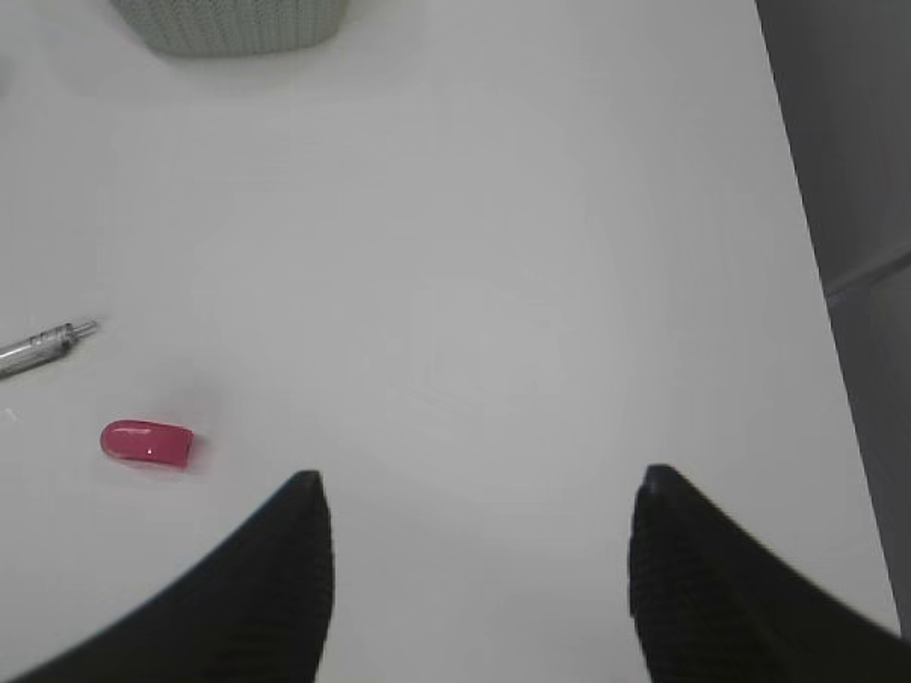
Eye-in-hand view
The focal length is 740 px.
> Compute the lateral displacement of the pink sharpener near 147,443 from the center of the fingertips. No need to be exact.
Left: 153 millimeters
> how far in front of the tool tip is the pink sharpener near 147,443, along the approach
No need to be exact.
205 millimeters
